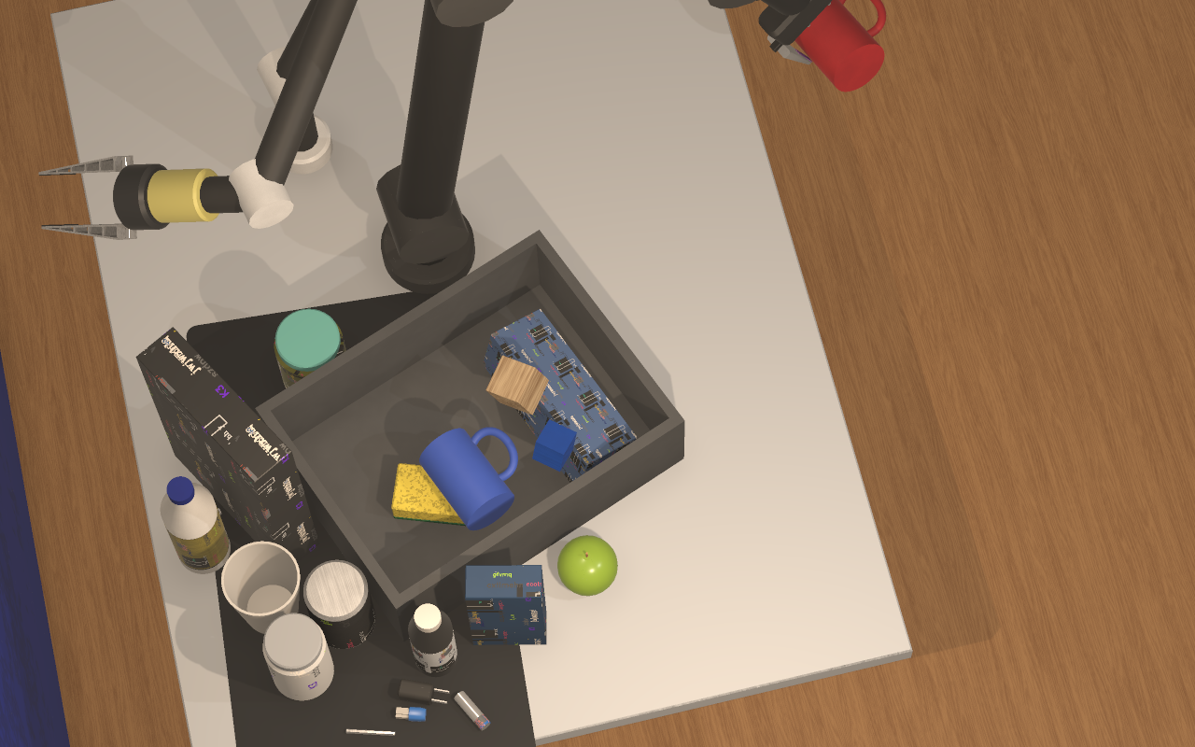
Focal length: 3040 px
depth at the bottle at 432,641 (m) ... 3.4
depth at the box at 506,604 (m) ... 3.4
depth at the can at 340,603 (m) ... 3.5
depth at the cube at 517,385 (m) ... 3.5
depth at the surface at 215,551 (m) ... 3.5
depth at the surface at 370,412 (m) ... 3.7
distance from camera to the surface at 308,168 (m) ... 3.8
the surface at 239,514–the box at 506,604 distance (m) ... 0.4
